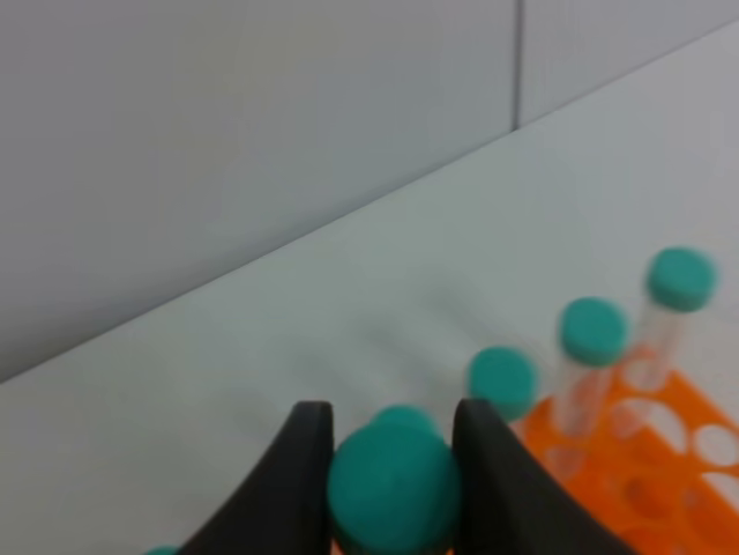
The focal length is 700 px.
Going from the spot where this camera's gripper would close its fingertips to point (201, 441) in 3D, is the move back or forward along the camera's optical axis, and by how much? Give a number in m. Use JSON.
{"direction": "forward", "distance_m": 0.205}

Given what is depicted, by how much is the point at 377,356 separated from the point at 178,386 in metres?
0.10

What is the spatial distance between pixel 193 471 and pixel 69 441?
66 millimetres

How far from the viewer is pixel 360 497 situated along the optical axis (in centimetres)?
10.1

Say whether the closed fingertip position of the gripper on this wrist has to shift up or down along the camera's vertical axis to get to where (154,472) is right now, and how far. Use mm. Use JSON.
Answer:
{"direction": "down", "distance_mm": 56}

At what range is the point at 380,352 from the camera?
0.35 meters

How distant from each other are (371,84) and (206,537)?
34.3 centimetres

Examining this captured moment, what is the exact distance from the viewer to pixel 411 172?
457mm

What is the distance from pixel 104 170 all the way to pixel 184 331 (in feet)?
0.31

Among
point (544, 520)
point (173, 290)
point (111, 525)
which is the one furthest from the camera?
point (173, 290)

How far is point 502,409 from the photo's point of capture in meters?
0.20

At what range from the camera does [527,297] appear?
37.2 cm

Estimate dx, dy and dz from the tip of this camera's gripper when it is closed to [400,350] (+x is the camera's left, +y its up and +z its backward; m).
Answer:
(-0.009, -0.005, -0.231)

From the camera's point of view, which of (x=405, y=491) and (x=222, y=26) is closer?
(x=405, y=491)

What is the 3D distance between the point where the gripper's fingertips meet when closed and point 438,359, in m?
0.23

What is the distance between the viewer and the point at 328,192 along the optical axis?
0.43 meters

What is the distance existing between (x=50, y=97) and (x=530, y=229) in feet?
0.84

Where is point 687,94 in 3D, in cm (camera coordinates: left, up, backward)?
(-21.7, 13.0, -49.3)

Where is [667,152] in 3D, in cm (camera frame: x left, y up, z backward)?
(-18.6, 8.2, -44.8)

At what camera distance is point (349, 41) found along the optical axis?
14.53 inches

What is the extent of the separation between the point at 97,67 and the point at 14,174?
61 millimetres

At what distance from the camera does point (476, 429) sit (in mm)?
106

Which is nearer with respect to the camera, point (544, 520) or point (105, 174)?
point (544, 520)

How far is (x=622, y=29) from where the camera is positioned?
49.2 centimetres

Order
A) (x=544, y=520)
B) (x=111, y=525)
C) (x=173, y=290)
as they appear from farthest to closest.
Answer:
(x=173, y=290) → (x=111, y=525) → (x=544, y=520)

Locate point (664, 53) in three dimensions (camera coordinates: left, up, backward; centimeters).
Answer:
(-21.7, 17.1, -53.2)
